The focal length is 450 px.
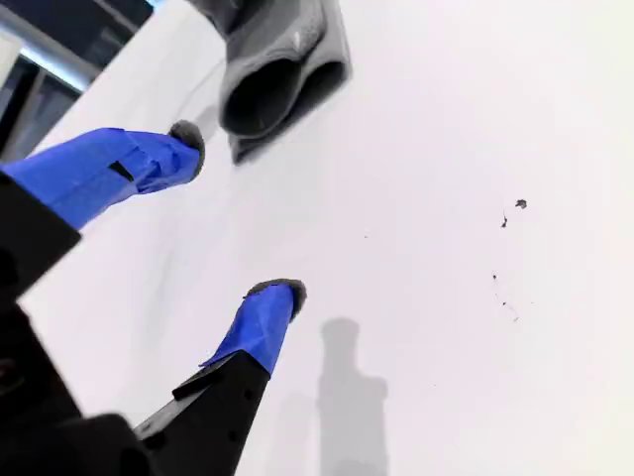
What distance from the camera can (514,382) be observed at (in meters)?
0.127

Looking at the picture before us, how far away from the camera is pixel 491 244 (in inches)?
5.69

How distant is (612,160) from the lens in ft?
0.433

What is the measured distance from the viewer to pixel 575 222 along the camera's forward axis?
0.133 m

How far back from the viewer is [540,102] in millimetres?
149

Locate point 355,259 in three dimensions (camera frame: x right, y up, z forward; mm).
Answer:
(13, -8, 169)

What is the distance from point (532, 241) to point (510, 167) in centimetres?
2.7

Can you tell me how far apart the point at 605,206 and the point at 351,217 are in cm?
8.5

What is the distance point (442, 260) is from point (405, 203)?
0.027 meters

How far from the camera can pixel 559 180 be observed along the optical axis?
0.139m

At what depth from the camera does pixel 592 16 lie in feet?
0.488

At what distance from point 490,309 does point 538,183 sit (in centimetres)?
4.3

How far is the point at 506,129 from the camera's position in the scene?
0.501ft

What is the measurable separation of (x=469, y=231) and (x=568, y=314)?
0.039 metres

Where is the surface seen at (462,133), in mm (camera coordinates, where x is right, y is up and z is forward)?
(51, 37, 161)

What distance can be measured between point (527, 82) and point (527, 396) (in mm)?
102

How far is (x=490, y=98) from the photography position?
0.160m

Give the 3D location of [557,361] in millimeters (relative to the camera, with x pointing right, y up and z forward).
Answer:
(65, -34, 123)
